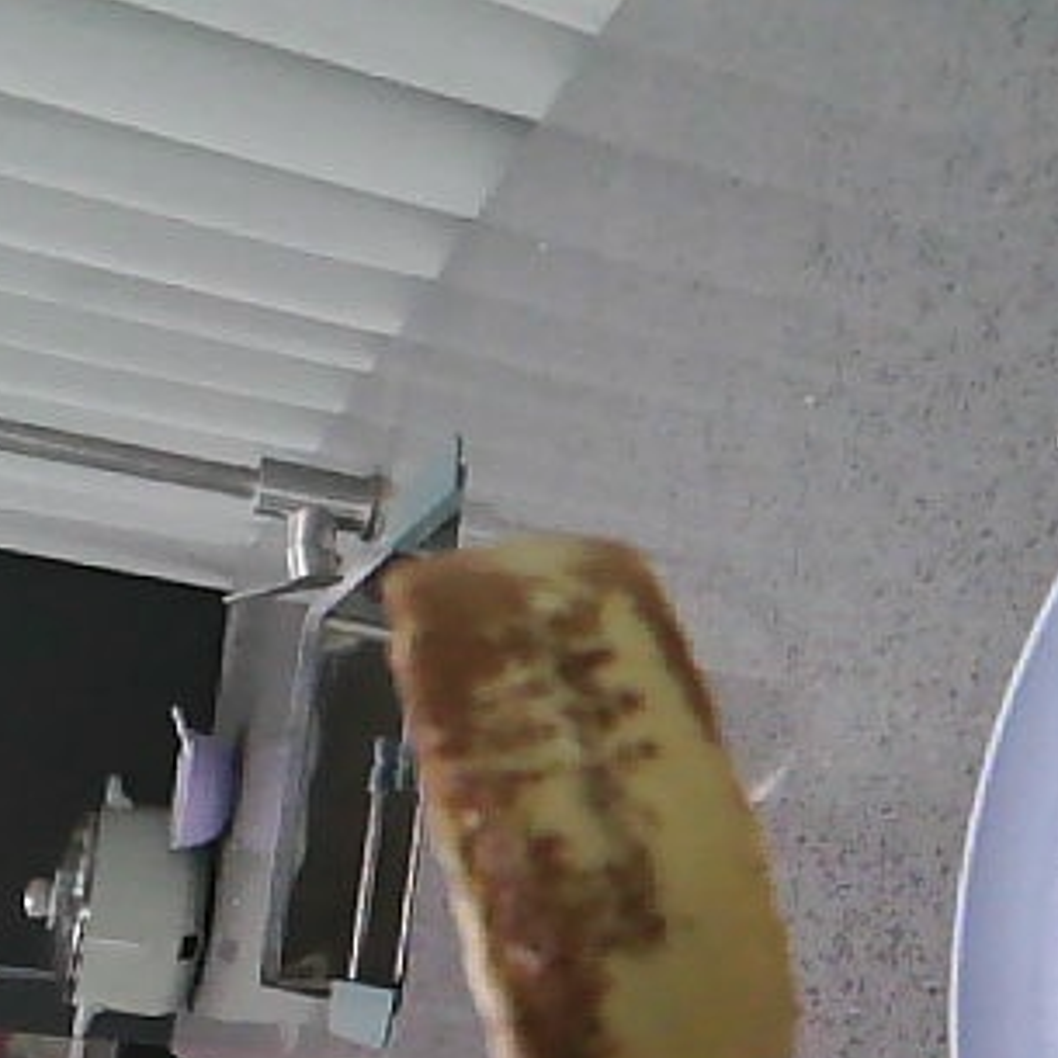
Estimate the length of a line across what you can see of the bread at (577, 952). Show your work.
Actual size ≈ 1.9 cm
Endpoints: (473, 980), (771, 902)
Size in pixels = √((771 - 473)² + (980 - 902)²) = 308 px
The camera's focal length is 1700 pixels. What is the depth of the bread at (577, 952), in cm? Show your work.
Depth = focal length · actual size / size in pixels = 1700 · 1.9 / 308 = 10.5 cm
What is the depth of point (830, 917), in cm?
47.0
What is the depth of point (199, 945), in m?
1.864
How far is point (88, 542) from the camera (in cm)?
194.1
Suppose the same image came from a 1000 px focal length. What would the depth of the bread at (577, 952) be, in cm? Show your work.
Depth = focal length · actual size / size in pixels = 1000 · 1.9 / 308 = 6.2 cm
